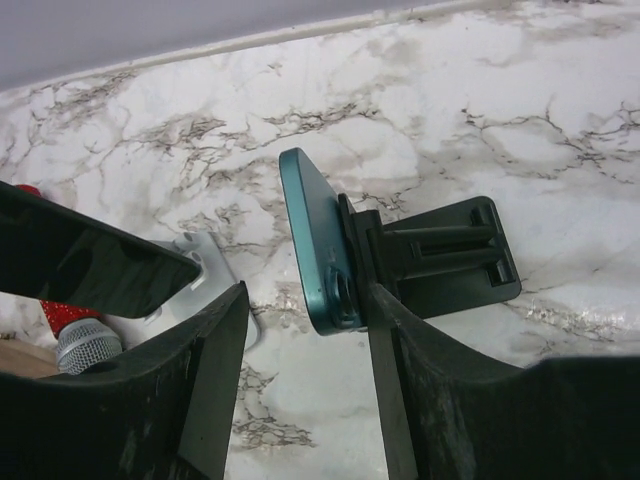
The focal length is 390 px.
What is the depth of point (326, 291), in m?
0.132
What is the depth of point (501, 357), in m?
0.248
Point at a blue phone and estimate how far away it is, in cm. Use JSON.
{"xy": [325, 267], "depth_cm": 13.8}
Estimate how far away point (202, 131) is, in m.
0.367
